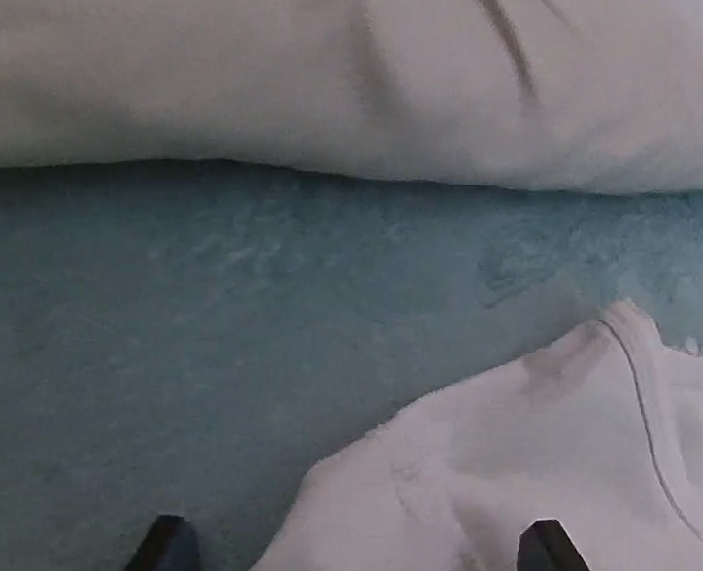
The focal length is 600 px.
Q1. Tell me how far into the scene the point at (x=275, y=191) sits, measured from the camera. Report lengths in millimeters. Return JSON.
A1. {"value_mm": 159}

Q2. I'd like to know the distance between the point at (x=287, y=365) and the point at (x=95, y=78). Report lengths in millimeters. Return JSON.
A2. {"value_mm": 78}

Q3. From the camera, how far is the point at (x=95, y=78) in millimeters? Return JSON.
A3. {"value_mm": 115}

